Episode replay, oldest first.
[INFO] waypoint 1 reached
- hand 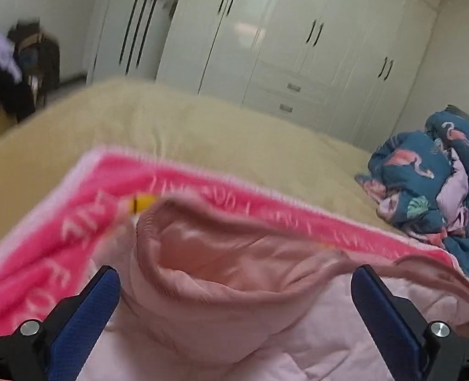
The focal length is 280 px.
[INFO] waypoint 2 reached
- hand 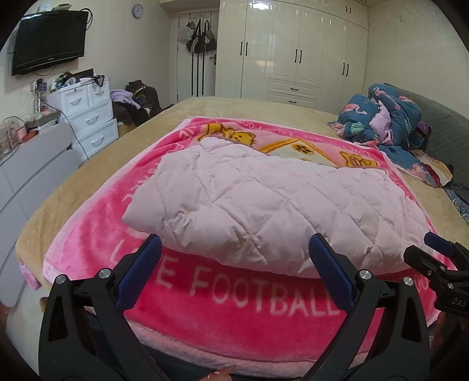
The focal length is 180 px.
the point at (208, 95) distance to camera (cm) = 305.0
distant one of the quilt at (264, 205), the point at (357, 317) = quilt at (264, 205)
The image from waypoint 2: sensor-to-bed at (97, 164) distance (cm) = 50.2
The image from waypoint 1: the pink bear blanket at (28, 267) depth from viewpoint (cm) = 28.6
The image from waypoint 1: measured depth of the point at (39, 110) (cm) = 159.8
